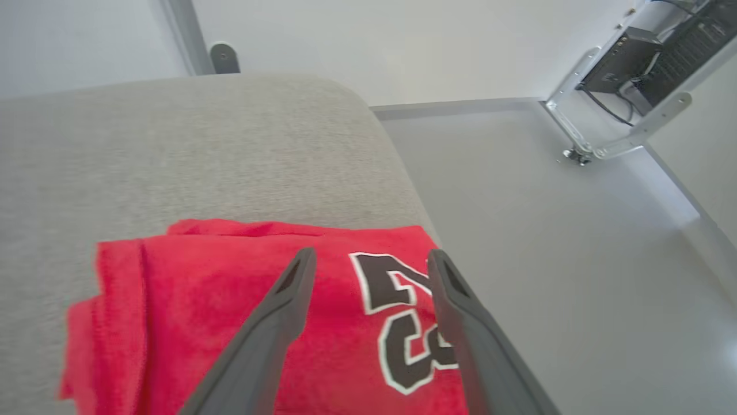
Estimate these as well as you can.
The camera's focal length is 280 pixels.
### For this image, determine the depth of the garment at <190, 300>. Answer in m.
Somewhere near 0.146 m.

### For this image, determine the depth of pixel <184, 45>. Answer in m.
Somewhere near 0.459 m.

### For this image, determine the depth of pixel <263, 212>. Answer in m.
Somewhere near 0.228 m.

